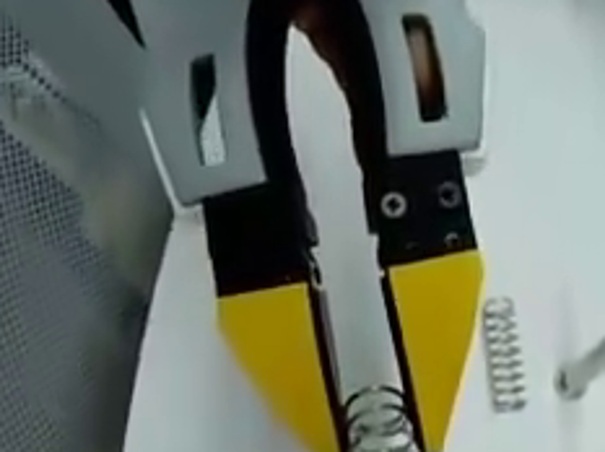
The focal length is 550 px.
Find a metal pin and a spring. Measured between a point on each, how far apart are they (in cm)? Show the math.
Metal pin: pixel (577, 377), depth ≈ 22.9 cm
Spring: pixel (502, 341), depth ≈ 25.7 cm
Gap across the image ≈ 3.2 cm
Depth gap = 25.7 - 22.9 = 2.8 cm
Total distance = √(gap across the image² + depth gap²) = √(3.2² + 2.8²) = 4.3 cm
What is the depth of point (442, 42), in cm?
11.4
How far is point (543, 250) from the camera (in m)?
0.283
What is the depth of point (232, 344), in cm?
12.0
